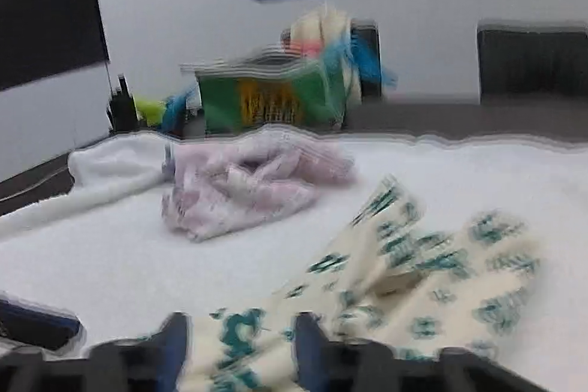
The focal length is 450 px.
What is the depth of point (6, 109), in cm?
204.4
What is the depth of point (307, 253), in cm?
39.0
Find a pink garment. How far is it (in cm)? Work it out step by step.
Position in the image: (258, 178)
Edges: (163, 198), (351, 159)
Span in the image = √((351 − 163)² + (198 − 159)²) = 192 px
Physical span ≈ 22.6 cm
Distance from the camera = focal length × physical span ÷ span in the image = 450 × 22.6 ÷ 192 = 53.0 cm
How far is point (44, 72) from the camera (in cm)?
220.4
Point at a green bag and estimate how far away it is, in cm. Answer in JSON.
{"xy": [271, 86], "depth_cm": 79.0}
